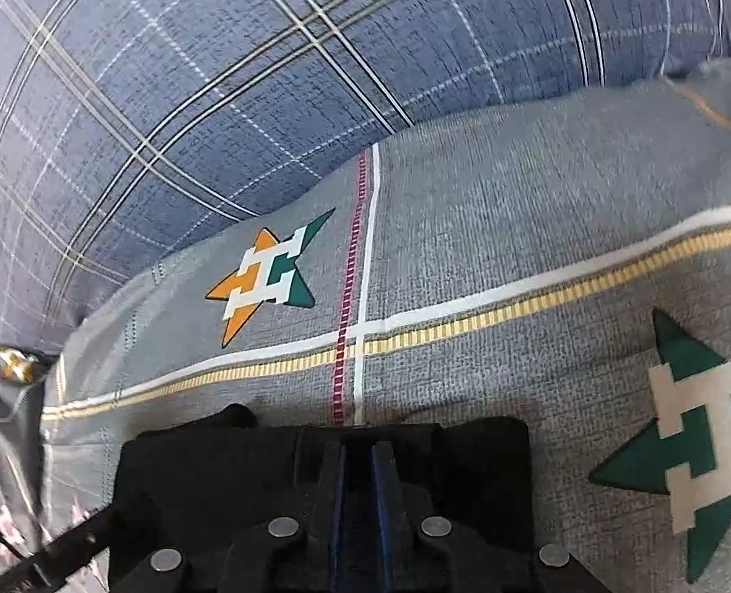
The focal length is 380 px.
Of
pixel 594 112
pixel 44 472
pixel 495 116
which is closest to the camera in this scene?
pixel 594 112

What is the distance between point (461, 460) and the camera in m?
0.108

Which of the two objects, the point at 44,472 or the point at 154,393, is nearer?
the point at 154,393

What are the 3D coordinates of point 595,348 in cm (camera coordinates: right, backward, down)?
(8.5, -12.2, 1.7)

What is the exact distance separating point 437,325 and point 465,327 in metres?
0.013

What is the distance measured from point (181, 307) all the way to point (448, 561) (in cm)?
27.6

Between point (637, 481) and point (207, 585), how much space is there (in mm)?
133

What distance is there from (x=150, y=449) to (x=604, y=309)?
7.98 inches

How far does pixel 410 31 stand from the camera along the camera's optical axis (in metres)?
0.193

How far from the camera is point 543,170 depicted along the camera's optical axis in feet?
0.579

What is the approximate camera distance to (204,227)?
1.029 feet

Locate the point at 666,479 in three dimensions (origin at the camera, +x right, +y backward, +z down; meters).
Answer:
(0.106, -0.090, 0.058)

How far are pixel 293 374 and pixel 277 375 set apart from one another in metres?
0.011

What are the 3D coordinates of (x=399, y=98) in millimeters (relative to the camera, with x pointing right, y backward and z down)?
(24, -234, -136)

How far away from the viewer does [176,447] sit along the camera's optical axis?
140 mm

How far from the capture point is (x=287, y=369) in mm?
191

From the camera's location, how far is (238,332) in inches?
8.94

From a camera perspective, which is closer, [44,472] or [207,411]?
[207,411]

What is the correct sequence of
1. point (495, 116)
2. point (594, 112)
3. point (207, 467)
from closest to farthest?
point (207, 467) < point (594, 112) < point (495, 116)

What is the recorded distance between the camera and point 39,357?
0.441 m

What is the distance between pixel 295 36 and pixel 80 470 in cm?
41.4

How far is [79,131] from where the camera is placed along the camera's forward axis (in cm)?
22.4

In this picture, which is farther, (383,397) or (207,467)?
(383,397)
